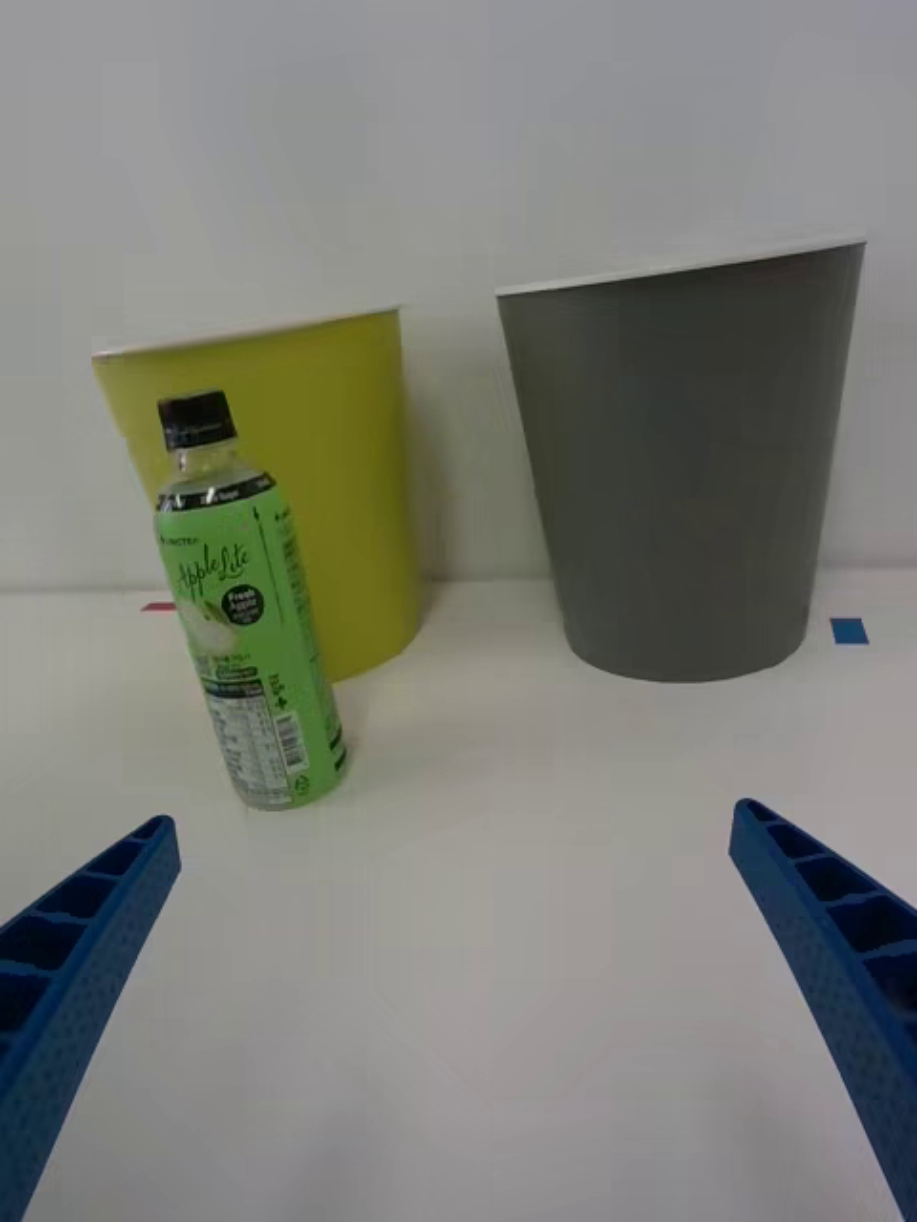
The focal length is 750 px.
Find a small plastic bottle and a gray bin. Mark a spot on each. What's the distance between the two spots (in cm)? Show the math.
Small plastic bottle: at (249, 646), depth ≈ 34.5 cm
Gray bin: at (688, 468), depth ≈ 38.9 cm
Difference across the image ≈ 23.4 cm
Depth difference = 38.9 − 34.5 = 4.4 cm
Total distance = √(difference across the image² + depth difference²) = √(23.4² + 4.4²) = 23.8 cm
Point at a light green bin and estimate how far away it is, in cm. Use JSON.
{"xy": [318, 487], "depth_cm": 45.2}
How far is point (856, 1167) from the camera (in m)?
0.20
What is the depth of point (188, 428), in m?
0.32
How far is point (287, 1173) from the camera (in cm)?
22.3
